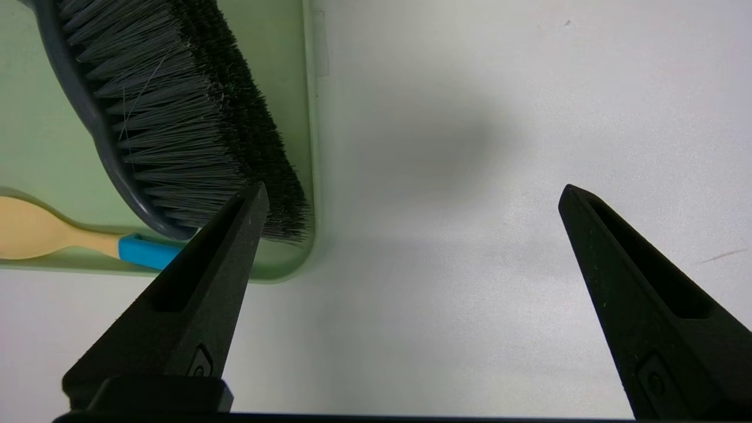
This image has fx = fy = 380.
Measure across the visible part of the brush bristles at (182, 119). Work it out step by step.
True span ~ 6.9 cm
Endpoints: (119, 149), (255, 86)
Apparent span = sqrt((255 - 119)**2 + (149 - 86)**2) = 150 px
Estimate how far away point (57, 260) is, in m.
0.246
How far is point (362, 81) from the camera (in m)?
0.197
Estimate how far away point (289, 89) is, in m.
0.200
